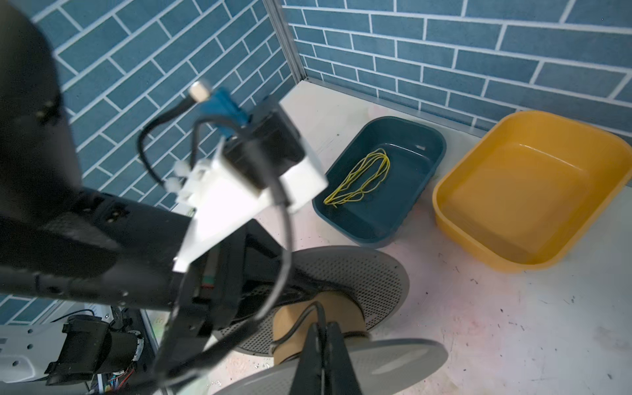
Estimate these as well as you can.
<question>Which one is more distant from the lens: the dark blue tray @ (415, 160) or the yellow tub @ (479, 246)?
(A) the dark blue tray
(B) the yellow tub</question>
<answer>A</answer>
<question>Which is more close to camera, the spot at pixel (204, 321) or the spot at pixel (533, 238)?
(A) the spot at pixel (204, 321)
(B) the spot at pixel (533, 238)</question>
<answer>A</answer>
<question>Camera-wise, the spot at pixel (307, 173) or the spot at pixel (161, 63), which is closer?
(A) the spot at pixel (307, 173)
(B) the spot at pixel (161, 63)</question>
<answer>A</answer>
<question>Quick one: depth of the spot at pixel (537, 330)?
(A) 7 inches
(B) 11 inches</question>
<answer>B</answer>
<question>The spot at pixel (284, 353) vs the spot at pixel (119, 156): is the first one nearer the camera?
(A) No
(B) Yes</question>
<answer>B</answer>
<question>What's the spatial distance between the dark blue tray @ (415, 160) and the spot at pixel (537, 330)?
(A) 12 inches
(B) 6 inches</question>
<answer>A</answer>
